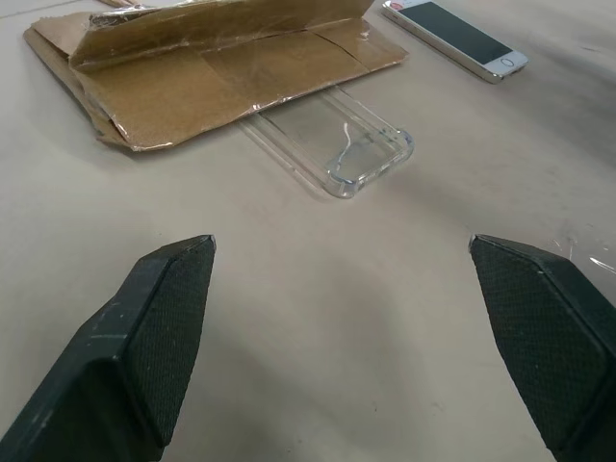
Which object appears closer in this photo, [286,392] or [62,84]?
[286,392]

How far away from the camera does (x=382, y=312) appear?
0.14m

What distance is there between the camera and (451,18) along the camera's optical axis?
31.3 centimetres

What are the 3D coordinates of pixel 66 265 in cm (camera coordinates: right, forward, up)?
(-7.7, 12.1, -1.1)

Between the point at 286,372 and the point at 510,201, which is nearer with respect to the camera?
the point at 286,372

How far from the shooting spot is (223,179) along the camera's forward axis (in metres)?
0.16

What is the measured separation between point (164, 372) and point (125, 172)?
4.17 inches

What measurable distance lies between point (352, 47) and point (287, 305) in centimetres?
19.6

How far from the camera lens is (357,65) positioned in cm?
24.0

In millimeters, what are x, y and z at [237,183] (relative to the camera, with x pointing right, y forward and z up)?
(-30, 161, 21)

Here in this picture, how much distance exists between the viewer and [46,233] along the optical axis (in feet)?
0.41

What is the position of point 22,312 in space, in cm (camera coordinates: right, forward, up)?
(-8.3, 10.9, -2.3)

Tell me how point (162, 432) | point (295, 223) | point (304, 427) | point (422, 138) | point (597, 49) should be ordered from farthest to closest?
point (597, 49) > point (422, 138) > point (295, 223) > point (304, 427) > point (162, 432)

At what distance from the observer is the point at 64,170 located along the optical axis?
14.3 cm

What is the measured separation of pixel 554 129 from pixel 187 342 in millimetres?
265

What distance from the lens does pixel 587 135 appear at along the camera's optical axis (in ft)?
0.81

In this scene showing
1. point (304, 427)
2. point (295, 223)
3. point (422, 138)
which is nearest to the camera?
point (304, 427)

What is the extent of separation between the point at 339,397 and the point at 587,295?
0.07 metres

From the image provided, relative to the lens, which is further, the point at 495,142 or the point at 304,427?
the point at 495,142

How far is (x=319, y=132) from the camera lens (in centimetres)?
19.3

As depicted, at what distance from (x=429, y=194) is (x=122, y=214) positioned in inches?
5.27

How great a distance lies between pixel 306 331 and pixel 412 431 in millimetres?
44

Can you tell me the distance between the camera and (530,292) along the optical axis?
7.3 cm
